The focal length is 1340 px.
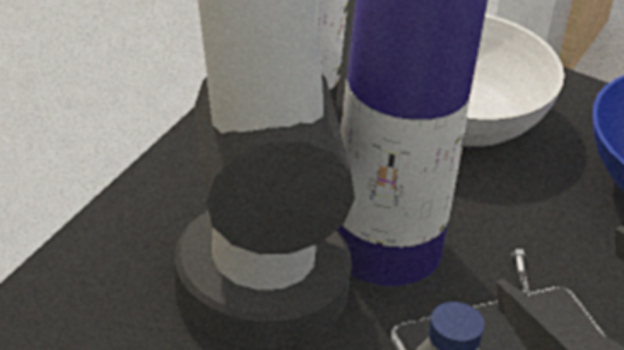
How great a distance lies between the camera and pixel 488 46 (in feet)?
3.966

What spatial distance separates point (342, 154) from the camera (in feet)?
2.863

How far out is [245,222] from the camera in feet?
2.890

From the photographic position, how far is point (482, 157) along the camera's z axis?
1.138 m

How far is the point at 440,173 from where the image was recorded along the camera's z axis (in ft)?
3.119

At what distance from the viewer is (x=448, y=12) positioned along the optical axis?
2.830ft

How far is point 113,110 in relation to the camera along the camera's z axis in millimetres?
2478

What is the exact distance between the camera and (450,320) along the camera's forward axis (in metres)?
0.769
